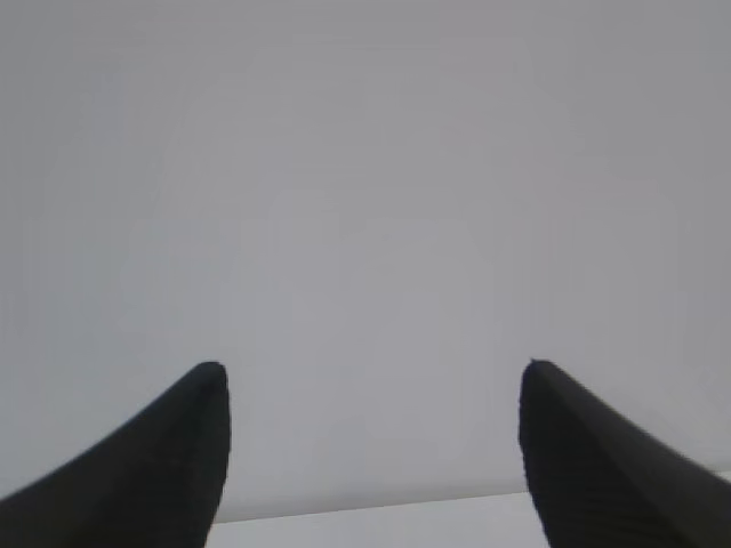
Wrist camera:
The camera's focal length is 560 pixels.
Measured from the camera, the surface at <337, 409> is 50 cm away.
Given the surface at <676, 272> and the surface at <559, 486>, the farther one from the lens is the surface at <676, 272>.
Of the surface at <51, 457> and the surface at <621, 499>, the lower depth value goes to the surface at <621, 499>.
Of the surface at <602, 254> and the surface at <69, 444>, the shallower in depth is the surface at <69, 444>.
